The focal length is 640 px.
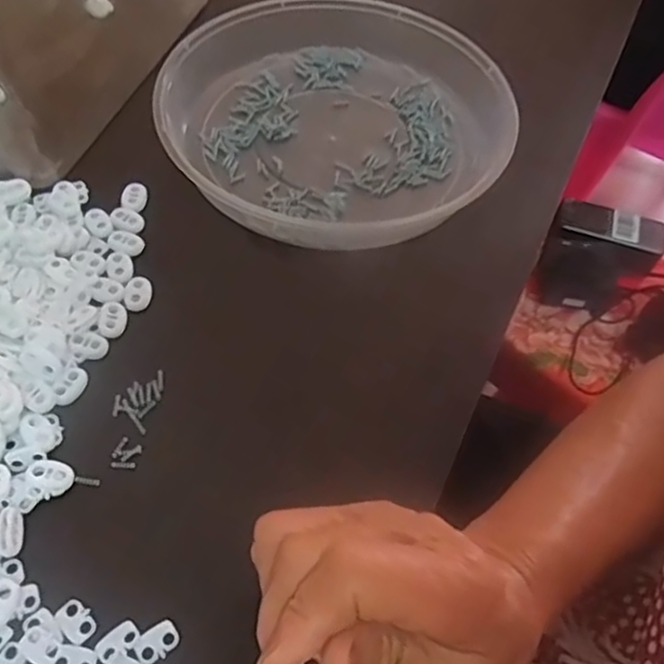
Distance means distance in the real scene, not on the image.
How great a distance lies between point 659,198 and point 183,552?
58.28 inches

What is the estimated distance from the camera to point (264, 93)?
1.573ft

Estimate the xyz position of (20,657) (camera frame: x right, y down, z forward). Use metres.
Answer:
(-0.133, 0.139, 0.261)

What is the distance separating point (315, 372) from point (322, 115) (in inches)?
7.84

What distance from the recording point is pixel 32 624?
269mm

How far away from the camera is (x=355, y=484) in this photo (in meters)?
0.384

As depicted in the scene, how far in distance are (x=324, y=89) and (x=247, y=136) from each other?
0.077 m

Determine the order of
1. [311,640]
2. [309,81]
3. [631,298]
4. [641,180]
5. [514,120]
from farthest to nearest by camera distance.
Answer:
[641,180] > [631,298] > [309,81] > [514,120] > [311,640]

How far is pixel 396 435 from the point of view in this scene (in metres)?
0.382

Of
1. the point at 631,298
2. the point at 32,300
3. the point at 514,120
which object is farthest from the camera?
the point at 631,298

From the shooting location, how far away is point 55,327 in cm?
34.2

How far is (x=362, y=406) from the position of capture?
0.387 metres

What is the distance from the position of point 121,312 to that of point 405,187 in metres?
0.204

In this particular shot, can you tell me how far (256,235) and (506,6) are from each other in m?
0.486

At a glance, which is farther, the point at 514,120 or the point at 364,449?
the point at 514,120

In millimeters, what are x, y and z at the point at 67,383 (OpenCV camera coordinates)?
(-141, 28, 333)

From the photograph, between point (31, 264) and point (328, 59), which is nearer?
point (31, 264)

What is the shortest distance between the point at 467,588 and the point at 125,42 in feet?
1.560

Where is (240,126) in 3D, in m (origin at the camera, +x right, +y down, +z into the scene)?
(-0.066, -0.147, 0.459)

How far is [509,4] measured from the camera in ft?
2.323

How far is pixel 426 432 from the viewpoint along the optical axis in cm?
37.9

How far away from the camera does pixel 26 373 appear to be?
326 mm

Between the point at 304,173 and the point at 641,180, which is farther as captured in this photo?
the point at 641,180
